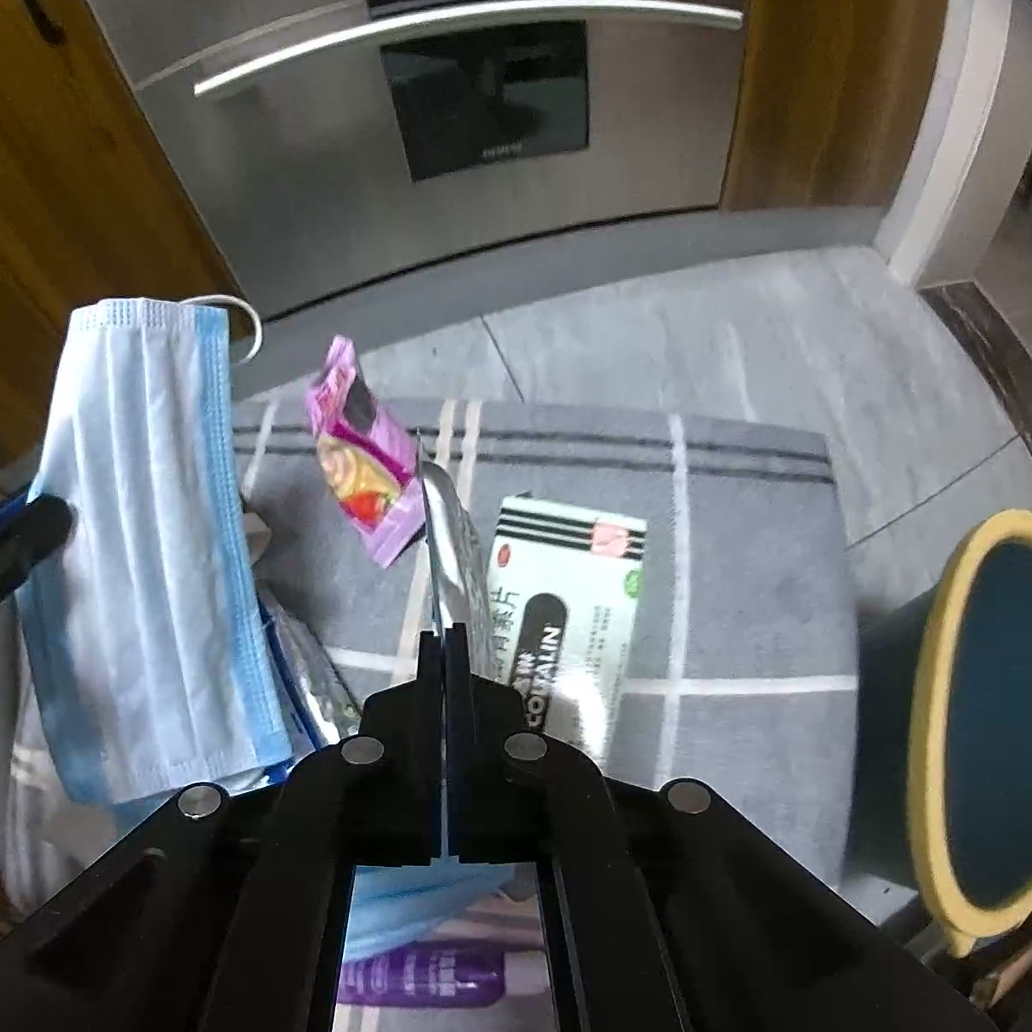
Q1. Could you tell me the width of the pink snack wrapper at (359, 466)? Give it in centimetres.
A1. The pink snack wrapper at (359, 466) is approximately 4.6 cm in width.

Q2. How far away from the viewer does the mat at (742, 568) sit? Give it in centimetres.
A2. The distance between the lens and the mat at (742, 568) is 23.2 cm.

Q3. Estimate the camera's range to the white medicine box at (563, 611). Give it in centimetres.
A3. Relative to the camera, the white medicine box at (563, 611) sits at a depth of 22.3 cm.

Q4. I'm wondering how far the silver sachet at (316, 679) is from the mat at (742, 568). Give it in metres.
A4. The mat at (742, 568) and the silver sachet at (316, 679) sit about 0.212 m from each other.

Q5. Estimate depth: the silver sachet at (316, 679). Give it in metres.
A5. Seen from the camera, the silver sachet at (316, 679) lies at a depth of 0.224 m.

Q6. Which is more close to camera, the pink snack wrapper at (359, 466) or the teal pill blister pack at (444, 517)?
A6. Between the pink snack wrapper at (359, 466) and the teal pill blister pack at (444, 517), the one more in the foreground is the teal pill blister pack.

